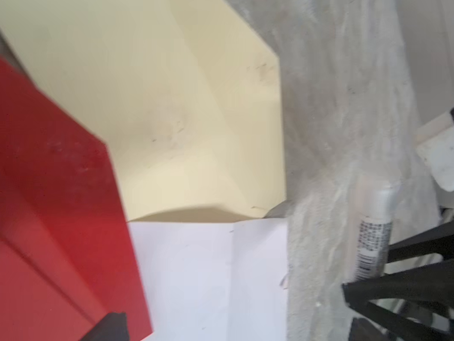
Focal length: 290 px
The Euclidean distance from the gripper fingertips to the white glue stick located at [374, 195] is 11.8 cm.
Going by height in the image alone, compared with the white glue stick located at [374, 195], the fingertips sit lower.
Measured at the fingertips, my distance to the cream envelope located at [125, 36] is 18.2 cm.
